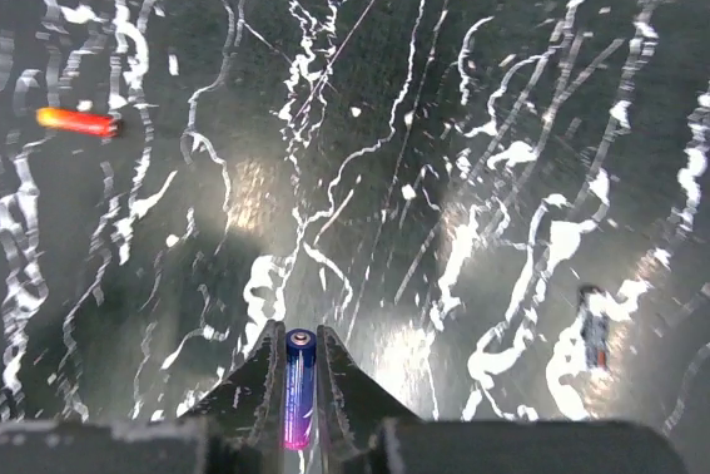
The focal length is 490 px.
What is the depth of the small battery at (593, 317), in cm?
25.1
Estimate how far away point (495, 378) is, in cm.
26.4
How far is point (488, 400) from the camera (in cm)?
26.8
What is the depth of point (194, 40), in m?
0.258
